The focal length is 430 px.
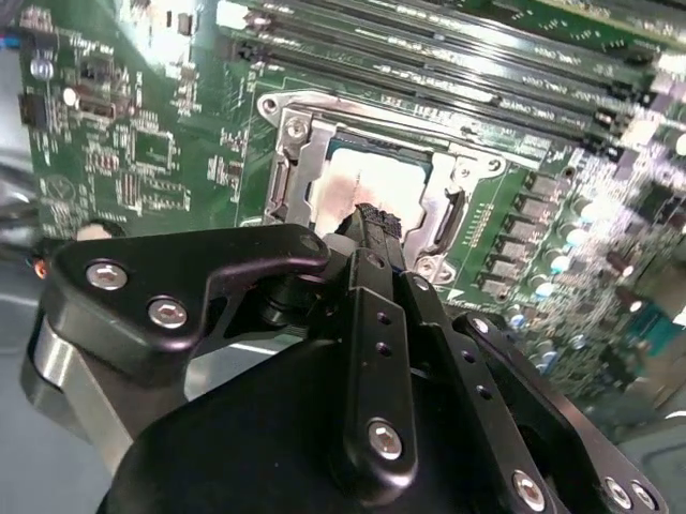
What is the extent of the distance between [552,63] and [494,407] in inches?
5.20

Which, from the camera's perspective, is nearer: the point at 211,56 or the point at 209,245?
the point at 209,245

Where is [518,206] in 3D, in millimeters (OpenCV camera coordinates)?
(76, -21, 181)

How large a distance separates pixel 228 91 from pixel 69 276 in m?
0.119

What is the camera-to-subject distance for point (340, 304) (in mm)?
102

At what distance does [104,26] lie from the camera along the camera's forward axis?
154 millimetres

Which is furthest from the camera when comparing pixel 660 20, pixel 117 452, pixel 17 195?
pixel 17 195

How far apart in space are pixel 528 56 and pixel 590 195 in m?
0.067

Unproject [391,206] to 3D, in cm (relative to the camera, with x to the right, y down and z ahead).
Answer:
(2.1, -2.0, 17.8)

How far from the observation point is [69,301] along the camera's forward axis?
6.3cm

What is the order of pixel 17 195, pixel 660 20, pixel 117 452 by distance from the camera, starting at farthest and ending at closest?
pixel 17 195 → pixel 660 20 → pixel 117 452

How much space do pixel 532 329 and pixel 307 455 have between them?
18.8 cm

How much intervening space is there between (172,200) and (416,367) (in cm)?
13.8

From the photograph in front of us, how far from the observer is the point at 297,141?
167mm

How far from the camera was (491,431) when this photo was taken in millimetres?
74

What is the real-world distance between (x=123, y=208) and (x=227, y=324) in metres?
0.121

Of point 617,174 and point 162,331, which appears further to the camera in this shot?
point 617,174

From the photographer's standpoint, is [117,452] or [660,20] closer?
[117,452]

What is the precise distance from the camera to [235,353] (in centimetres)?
21.5

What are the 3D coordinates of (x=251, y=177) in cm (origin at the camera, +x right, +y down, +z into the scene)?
(-3.8, -3.3, 18.1)

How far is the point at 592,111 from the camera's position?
16.0cm

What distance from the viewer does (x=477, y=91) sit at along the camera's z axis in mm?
160

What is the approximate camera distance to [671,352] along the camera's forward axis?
20.2 centimetres
